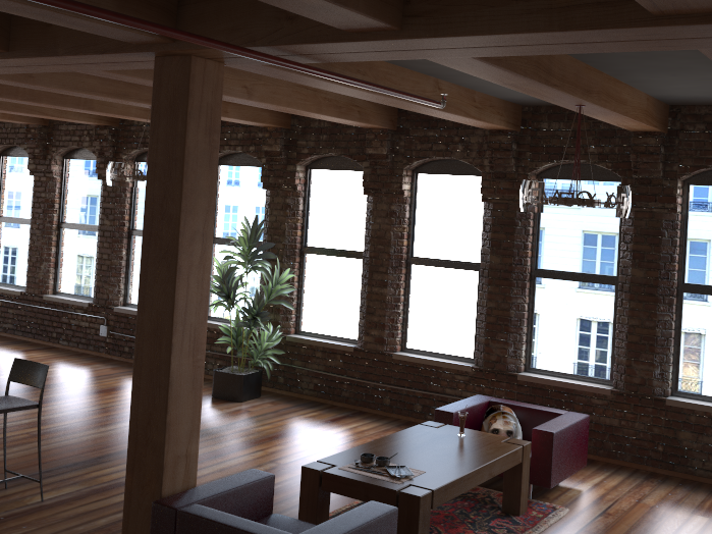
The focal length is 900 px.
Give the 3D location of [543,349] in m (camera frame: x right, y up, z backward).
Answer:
(1.90, -0.82, -9.20)

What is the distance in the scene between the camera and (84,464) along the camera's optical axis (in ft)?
25.3

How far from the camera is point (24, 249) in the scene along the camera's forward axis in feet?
44.8

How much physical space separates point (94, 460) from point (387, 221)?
12.9 ft

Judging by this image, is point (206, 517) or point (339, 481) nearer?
point (206, 517)

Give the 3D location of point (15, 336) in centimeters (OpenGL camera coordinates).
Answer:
(-498, -100, -1349)

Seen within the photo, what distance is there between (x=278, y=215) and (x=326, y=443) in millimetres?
3130

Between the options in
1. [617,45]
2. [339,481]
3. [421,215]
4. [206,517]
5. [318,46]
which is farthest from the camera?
[421,215]

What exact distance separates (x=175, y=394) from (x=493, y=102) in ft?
15.0

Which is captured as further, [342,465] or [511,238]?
[511,238]

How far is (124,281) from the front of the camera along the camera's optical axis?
1246 centimetres

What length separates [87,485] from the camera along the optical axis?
7.17 meters

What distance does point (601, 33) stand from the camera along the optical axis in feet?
12.2

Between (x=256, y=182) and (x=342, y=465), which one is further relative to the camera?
(x=256, y=182)

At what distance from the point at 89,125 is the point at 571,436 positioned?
8.15 m

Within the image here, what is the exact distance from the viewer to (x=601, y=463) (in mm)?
8650

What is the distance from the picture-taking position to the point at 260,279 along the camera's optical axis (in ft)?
36.3

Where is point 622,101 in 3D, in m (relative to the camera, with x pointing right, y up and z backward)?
(2.12, 1.31, -7.04)

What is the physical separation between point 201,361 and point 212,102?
4.99 ft

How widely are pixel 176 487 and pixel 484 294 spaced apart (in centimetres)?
478

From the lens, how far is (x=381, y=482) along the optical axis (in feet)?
19.1

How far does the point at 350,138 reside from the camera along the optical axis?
1017 centimetres

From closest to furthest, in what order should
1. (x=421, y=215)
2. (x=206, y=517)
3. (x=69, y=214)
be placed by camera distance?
(x=206, y=517), (x=421, y=215), (x=69, y=214)
